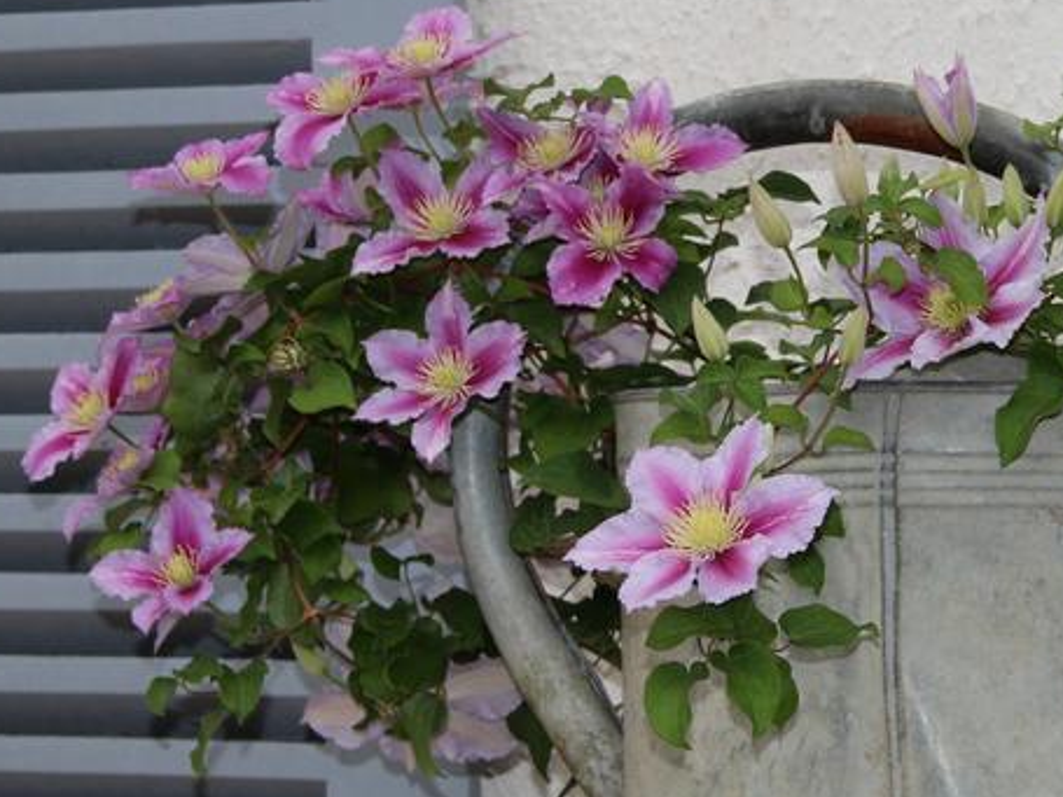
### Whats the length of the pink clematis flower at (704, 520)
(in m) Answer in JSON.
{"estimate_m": 0.10}

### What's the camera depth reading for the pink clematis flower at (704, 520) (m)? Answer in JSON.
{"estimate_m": 1.63}

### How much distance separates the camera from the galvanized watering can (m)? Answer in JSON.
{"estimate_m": 1.65}

